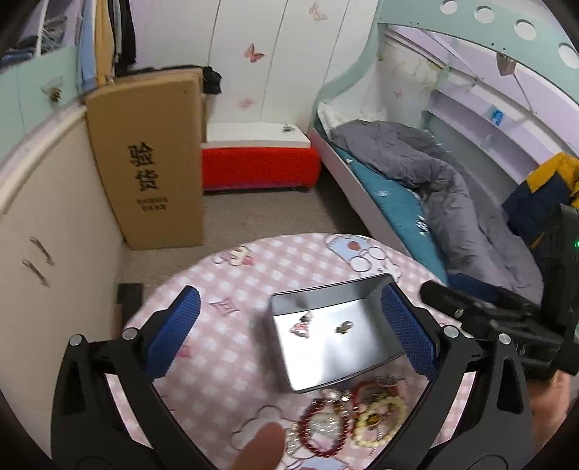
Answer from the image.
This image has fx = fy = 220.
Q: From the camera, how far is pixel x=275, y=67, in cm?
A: 118.1
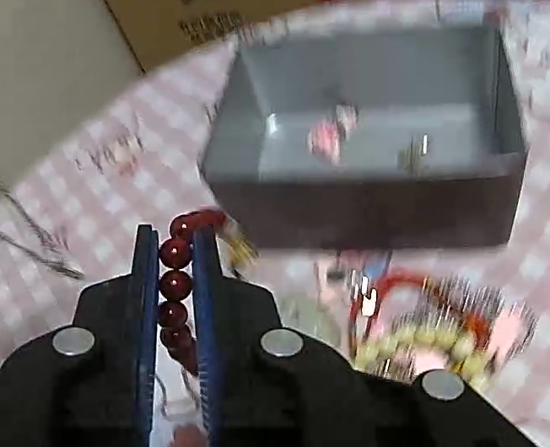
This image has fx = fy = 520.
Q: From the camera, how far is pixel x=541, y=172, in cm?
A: 26.0
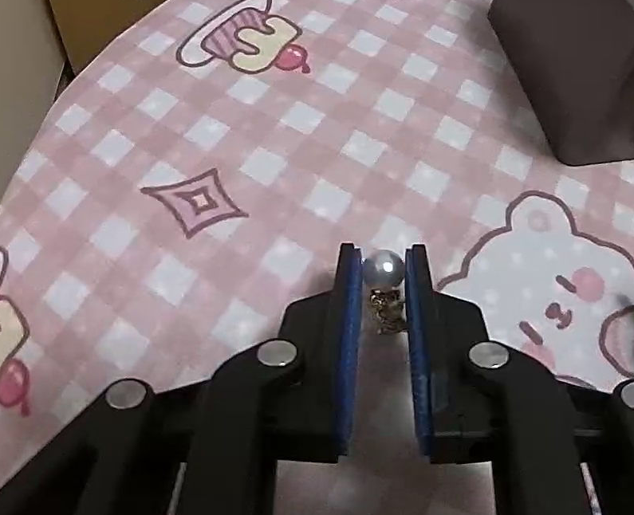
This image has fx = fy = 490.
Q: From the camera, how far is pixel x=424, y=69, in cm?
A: 18.1
